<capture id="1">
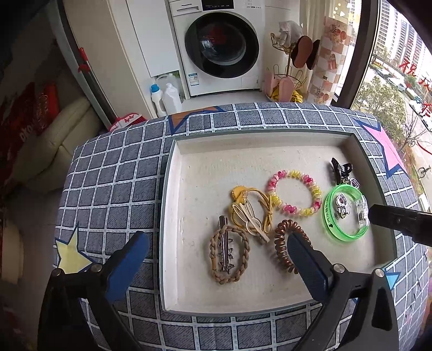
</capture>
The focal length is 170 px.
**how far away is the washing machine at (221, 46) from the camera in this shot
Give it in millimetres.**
approx. 794mm

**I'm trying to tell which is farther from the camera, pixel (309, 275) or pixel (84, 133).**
pixel (84, 133)

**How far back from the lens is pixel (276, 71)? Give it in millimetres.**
approx. 1070mm

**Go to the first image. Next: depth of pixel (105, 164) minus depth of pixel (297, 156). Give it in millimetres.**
approx. 35mm

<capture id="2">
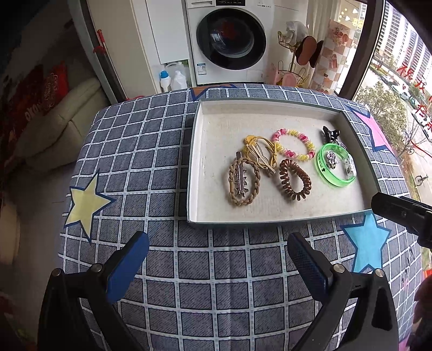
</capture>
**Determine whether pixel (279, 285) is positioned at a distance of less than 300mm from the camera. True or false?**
true

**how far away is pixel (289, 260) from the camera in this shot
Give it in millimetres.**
approx. 175mm

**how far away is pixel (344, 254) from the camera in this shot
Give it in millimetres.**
approx. 168mm

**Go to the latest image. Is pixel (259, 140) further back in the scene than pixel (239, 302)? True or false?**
true

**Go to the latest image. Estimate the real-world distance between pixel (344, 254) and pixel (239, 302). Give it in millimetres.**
approx. 158mm

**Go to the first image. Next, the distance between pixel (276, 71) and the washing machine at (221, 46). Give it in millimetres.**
approx. 532mm

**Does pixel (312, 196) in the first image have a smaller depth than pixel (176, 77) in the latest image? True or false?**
true

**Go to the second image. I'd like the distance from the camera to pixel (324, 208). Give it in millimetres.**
approx. 197mm

